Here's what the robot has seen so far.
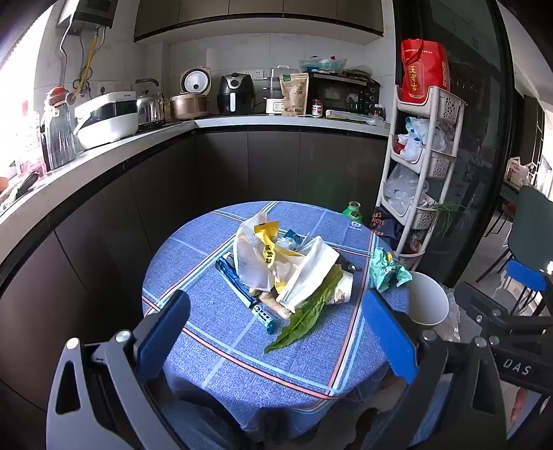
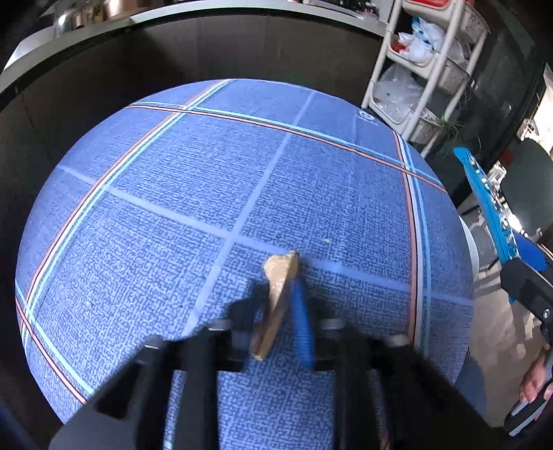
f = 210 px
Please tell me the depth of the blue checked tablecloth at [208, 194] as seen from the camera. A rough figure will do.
165 millimetres
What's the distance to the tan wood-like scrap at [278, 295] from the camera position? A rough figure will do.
115 millimetres
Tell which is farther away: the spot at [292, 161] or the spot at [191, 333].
the spot at [292, 161]
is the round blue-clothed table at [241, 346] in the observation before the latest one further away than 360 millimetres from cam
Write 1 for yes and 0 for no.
0
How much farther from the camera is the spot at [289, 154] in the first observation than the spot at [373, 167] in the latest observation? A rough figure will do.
989 millimetres
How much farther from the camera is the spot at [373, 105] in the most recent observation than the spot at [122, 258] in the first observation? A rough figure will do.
277 millimetres
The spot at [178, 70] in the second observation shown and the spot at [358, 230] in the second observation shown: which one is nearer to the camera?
the spot at [358, 230] in the second observation shown
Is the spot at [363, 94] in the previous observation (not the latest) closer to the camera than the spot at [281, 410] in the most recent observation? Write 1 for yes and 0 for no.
0
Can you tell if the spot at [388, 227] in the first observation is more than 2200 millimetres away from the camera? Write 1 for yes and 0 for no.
0
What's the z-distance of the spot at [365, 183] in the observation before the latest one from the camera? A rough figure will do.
1314 millimetres
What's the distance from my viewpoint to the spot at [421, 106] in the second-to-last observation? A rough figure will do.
669 millimetres
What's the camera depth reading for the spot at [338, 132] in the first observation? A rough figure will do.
1147 millimetres
